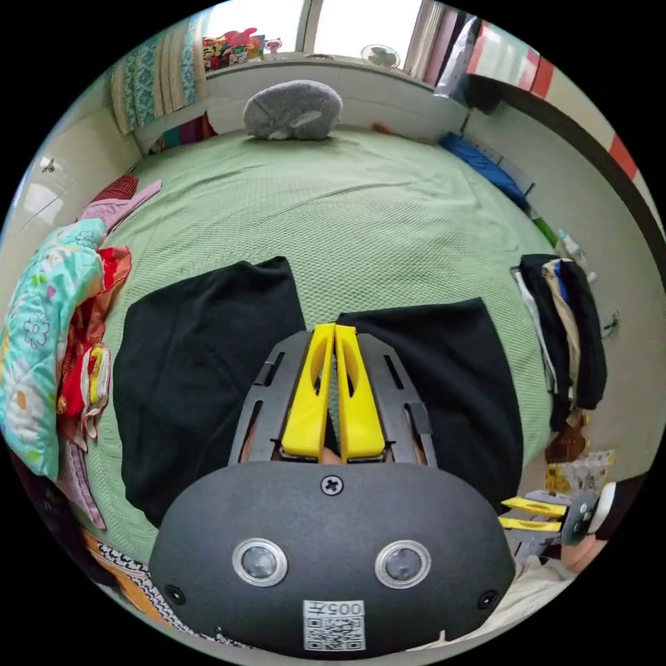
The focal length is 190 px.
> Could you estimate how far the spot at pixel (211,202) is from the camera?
approximately 33.5cm
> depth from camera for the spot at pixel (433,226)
approximately 36.2cm
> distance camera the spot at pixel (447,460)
approximately 19.7cm
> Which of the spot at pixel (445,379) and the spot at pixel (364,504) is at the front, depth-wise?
the spot at pixel (364,504)
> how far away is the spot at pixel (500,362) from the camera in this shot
approximately 25.4cm
